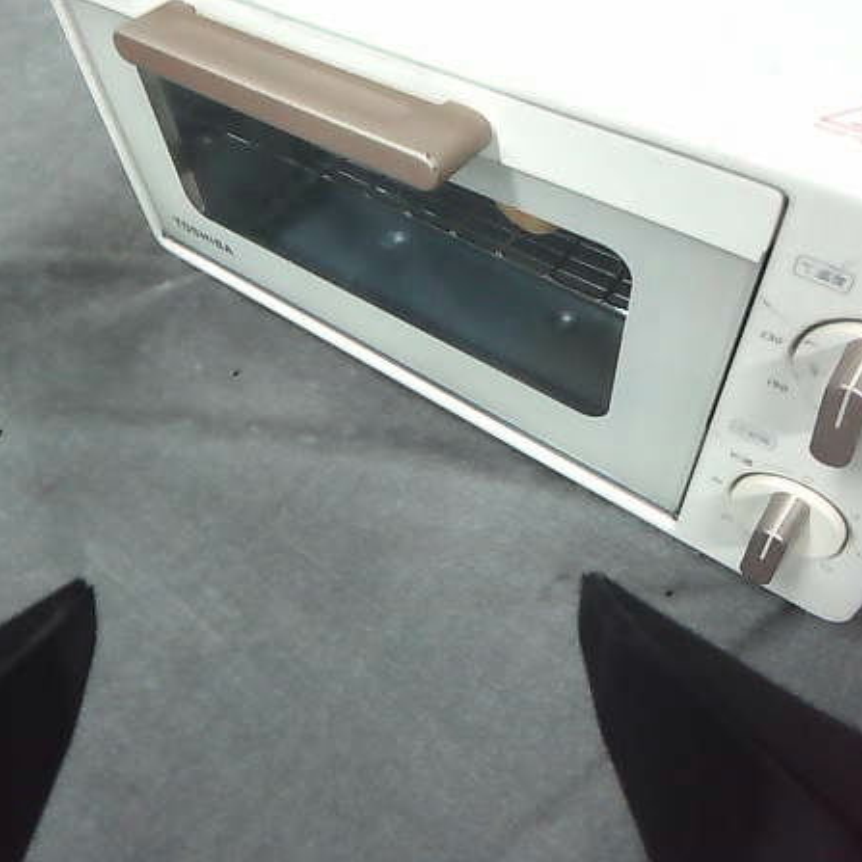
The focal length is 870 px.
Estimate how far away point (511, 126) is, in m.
0.24
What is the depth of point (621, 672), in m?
0.11
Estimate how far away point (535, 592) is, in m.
0.36
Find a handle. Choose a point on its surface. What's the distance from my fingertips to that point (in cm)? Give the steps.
Where the fingertips would meet: at (342, 605), depth ≈ 12.3 cm
Handle: at (411, 139), depth ≈ 24.4 cm
Forward = object depth − fingertip depth = 24.4 − 12.3 = 12.1 cm
Right of the fingertips ≈ 2.0 cm
Down from the fingertips ≈ -10.2 cm
Straight-line distance = √(forward² + right² + down²) = √(12.1² + 2.0² + (-10.2)²) = 16.0 cm
